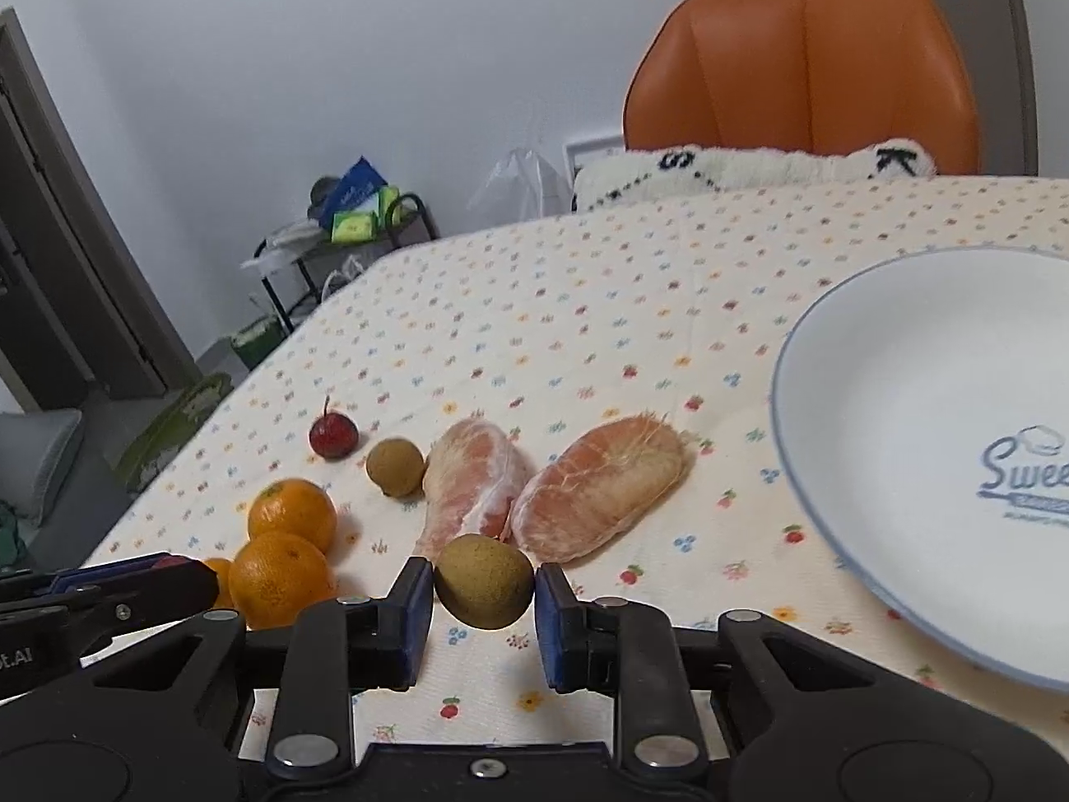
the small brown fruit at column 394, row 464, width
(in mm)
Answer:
24
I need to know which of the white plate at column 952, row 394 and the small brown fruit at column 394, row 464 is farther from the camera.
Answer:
small brown fruit
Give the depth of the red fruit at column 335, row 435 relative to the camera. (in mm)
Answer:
312
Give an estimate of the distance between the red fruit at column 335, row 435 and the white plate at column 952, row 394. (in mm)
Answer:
287
